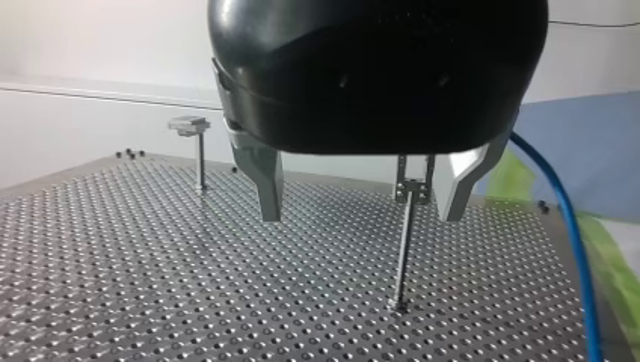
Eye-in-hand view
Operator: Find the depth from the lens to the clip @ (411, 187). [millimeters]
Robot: Relative to the camera, the clip @ (411, 187) sits at a depth of 395 millimeters.
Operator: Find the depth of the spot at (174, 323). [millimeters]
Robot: Relative to the camera, the spot at (174, 323) sits at a depth of 387 millimeters.
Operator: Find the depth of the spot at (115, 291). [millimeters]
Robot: Relative to the camera, the spot at (115, 291) sits at a depth of 427 millimeters.
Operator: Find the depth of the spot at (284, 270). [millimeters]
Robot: Relative to the camera, the spot at (284, 270) sits at a depth of 484 millimeters.
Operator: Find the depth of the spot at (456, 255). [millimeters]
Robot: Relative to the camera, the spot at (456, 255) sits at a depth of 543 millimeters.
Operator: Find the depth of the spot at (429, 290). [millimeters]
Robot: Relative to the camera, the spot at (429, 290) sits at a depth of 462 millimeters.
